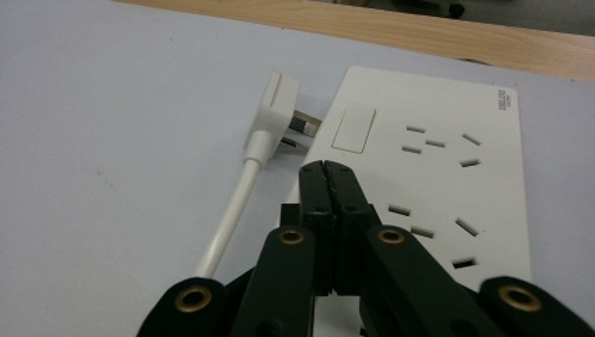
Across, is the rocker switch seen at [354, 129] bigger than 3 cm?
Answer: no
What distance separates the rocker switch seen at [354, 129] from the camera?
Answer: about 5.5 in
